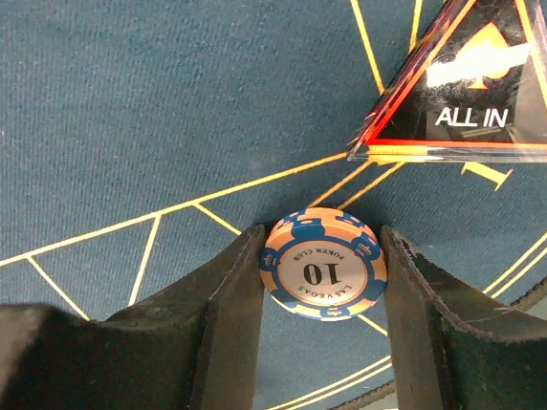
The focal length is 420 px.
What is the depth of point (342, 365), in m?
0.19
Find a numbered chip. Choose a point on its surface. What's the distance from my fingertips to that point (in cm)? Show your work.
Where the fingertips would meet: at (322, 260), depth ≈ 14.8 cm
Numbered chip: at (322, 265), depth ≈ 13.1 cm
Forward = object depth - fingertip depth = 13.1 - 14.8 = -1.7 cm
Right of the fingertips ≈ 0.0 cm
Down from the fingertips ≈ -0.1 cm
Distance = sqrt(forward^2 + right^2 + down^2) = sqrt((-1.7)^2 + 0.0^2 + (-0.1)^2) = 1.7 cm
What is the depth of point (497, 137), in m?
0.12
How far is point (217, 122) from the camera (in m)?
0.13
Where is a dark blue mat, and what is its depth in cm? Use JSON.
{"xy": [59, 95], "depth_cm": 12.2}
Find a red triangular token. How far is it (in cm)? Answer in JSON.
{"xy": [470, 85], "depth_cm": 11.2}
